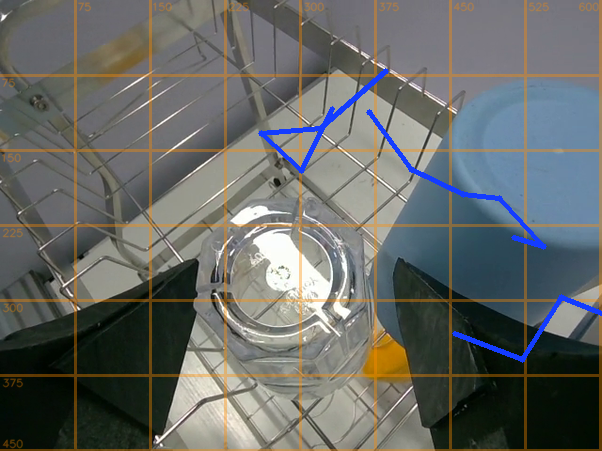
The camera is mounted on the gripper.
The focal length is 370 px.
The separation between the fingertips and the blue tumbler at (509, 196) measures 8 cm.
